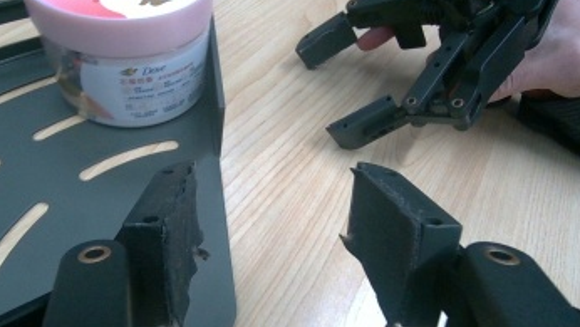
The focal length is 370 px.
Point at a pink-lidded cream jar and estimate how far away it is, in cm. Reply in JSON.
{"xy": [121, 25], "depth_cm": 16.1}
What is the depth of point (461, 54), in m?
0.190
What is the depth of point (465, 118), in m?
0.181
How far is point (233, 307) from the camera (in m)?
0.162
